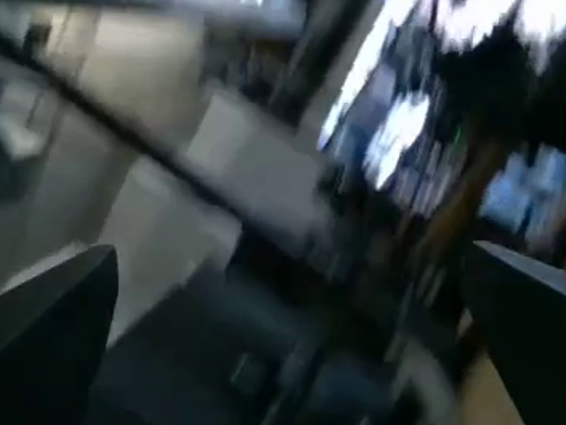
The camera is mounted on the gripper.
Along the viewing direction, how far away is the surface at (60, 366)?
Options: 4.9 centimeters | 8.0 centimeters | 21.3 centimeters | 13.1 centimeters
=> 8.0 centimeters
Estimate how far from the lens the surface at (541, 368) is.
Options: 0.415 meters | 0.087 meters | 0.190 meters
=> 0.087 meters
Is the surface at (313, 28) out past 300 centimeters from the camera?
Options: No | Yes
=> No
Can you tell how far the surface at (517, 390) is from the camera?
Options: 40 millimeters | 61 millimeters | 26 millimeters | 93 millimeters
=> 93 millimeters
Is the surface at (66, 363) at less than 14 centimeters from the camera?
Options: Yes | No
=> Yes
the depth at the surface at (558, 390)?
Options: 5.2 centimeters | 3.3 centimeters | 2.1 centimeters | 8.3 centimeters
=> 8.3 centimeters
